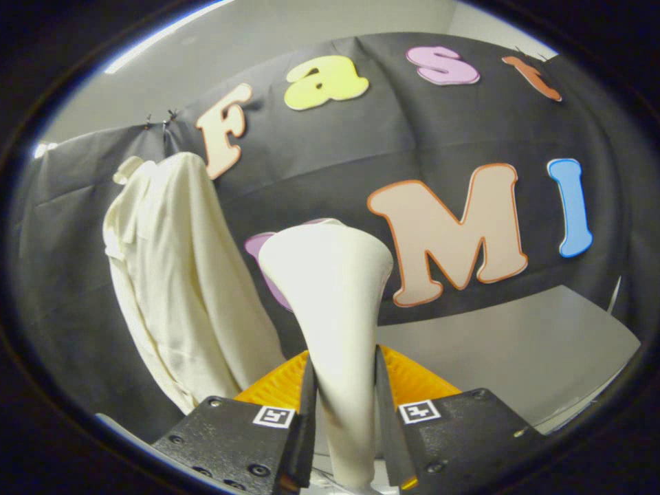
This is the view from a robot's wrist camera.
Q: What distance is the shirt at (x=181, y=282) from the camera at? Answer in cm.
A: 20.7 centimeters
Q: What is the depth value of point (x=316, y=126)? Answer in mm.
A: 480 millimeters
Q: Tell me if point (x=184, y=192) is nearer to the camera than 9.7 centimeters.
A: nope
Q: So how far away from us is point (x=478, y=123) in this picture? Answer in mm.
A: 365 millimeters
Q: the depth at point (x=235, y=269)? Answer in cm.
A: 24.7 centimeters
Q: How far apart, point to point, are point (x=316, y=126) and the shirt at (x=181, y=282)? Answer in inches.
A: 19.3 inches
